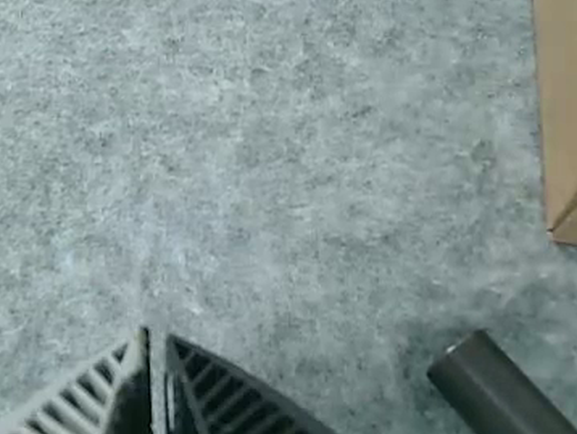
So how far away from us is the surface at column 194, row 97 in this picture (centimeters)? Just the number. 25
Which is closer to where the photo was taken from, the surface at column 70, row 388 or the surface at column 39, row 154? surface at column 70, row 388
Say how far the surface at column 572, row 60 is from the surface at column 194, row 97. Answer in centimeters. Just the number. 12
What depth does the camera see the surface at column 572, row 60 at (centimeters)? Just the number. 22
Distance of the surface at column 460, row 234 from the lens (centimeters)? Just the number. 23
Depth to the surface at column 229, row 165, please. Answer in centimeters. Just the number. 24
